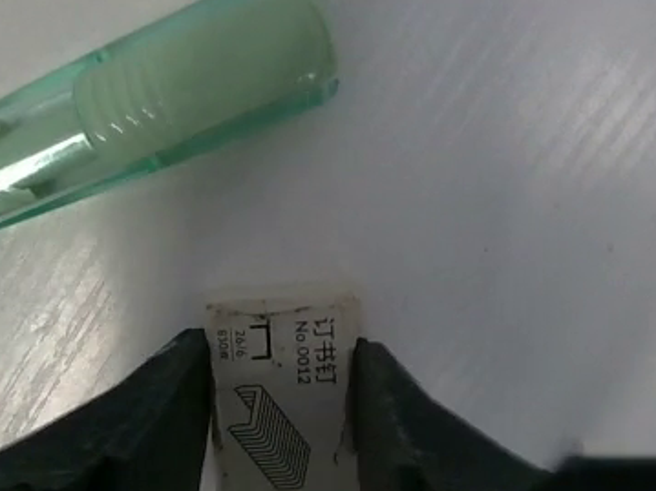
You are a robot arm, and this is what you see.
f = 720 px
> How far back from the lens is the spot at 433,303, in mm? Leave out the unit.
156
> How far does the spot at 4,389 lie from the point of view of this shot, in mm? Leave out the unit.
146
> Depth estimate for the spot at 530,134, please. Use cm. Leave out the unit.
15.5
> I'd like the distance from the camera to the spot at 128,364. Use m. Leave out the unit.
0.149
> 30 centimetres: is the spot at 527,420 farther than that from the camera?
No
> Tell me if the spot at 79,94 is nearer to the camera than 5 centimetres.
No
